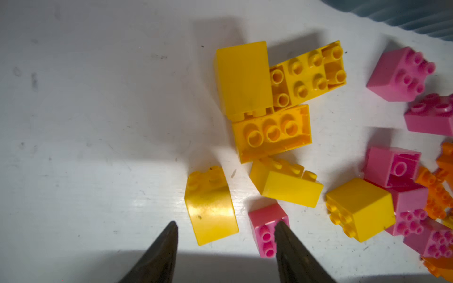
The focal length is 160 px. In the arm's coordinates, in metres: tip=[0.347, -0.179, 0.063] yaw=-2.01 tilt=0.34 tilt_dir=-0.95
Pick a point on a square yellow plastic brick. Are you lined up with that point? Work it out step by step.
Square yellow plastic brick: at (208, 197)
Spot straight below the gripper: (219, 209)
Offset right in the picture: about -0.007 m
Offset up in the picture: about 0.010 m
Picture right, in the arm's axes = (cos(yaw), sin(yaw)) = (cos(-2.01), sin(-2.01)) = (-0.425, -0.905)
Picture up, in the arm's axes = (-sin(yaw), cos(yaw)) = (0.905, -0.425)
Move = offset right * picture right + offset up * picture up = -0.007 * (-0.425, -0.905) + 0.010 * (0.905, -0.425) = (0.012, 0.002) m
Target = tip + move = (0.347, -0.179) + (0.012, 0.002) = (0.359, -0.177) m
Length of the move = sqrt(0.012^2 + 0.002^2) = 0.012 m
Lined up (within 0.02 m)? 0.012 < 0.02, so yes
